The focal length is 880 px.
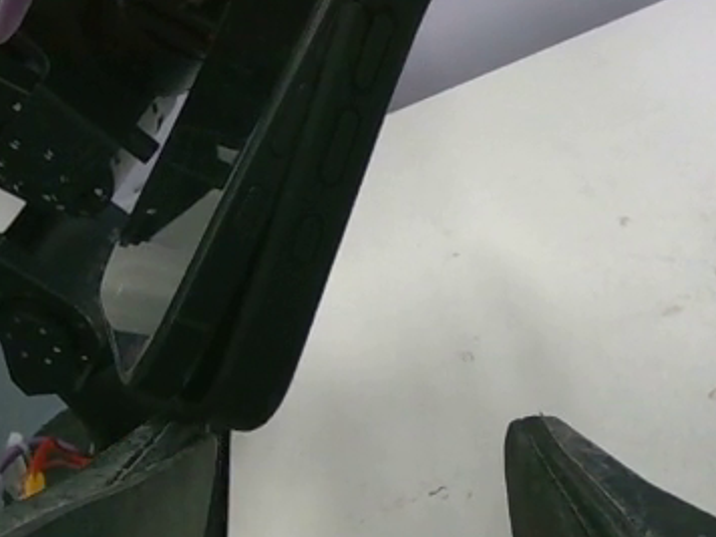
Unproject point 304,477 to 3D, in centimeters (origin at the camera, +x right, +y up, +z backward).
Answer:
(-2.7, -10.5, -43.5)

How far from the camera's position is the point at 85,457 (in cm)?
49.5

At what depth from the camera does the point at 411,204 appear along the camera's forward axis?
1.912ft

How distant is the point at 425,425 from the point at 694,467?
0.131 m

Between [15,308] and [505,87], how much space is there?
39.1 centimetres

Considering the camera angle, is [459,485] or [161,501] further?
[459,485]

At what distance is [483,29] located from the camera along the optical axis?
704mm

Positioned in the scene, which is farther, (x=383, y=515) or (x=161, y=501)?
(x=383, y=515)

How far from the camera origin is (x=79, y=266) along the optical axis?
0.415 meters

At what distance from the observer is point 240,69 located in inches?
7.06

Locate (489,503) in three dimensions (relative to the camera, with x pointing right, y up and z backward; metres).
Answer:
(0.058, -0.104, -0.379)

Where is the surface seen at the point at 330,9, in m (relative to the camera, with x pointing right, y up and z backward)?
(-0.004, 0.036, -0.124)

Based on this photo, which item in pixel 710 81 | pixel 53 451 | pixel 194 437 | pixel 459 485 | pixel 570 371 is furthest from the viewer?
pixel 710 81

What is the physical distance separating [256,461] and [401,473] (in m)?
0.086

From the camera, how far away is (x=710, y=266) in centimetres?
43.5

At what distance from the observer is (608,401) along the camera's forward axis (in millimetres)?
396

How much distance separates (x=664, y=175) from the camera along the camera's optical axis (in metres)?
0.502

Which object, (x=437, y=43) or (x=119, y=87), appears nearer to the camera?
(x=119, y=87)

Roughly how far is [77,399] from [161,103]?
7.44 inches

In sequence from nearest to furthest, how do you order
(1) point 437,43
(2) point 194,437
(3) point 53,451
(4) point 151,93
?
(2) point 194,437 → (4) point 151,93 → (3) point 53,451 → (1) point 437,43

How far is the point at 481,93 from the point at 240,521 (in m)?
0.373

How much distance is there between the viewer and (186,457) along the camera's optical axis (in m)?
0.128

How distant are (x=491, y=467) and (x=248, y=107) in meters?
0.263
